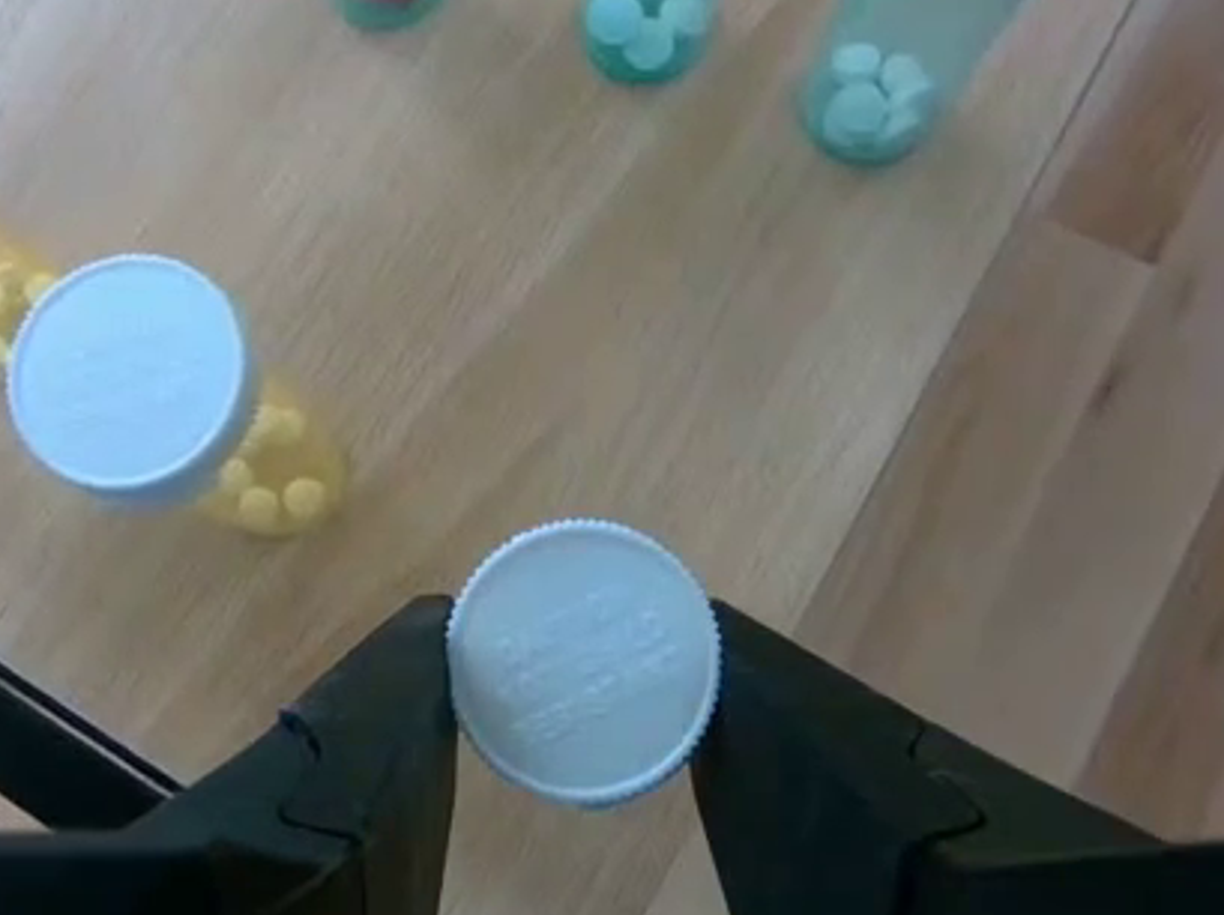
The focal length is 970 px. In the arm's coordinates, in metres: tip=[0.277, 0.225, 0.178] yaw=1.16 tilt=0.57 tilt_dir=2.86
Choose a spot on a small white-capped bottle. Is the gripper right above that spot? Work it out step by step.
Small white-capped bottle: at (579, 659)
Where the gripper would land: (586, 646)
Gap right in the picture ≈ 0.000 m
Gap up in the picture ≈ -0.002 m
Picture right, in the arm's axes = (cos(yaw), sin(yaw)) = (cos(1.16), sin(1.16)) = (0.399, 0.917)
Picture up, in the arm's axes = (-sin(yaw), cos(yaw)) = (-0.917, 0.399)
Move = gap right · picture right + gap up · picture up = 0.000 · (0.399, 0.917) + (-0.002) · (-0.917, 0.399) = (0.002, -0.001) m
Target = tip + move = (0.277, 0.225) + (0.002, -0.001) = (0.279, 0.224) m
Length of the move = √(0.002² + (-0.001)²) = 0.002 m
Lined up (within 0.02 m)? 0.002 < 0.02, so yes
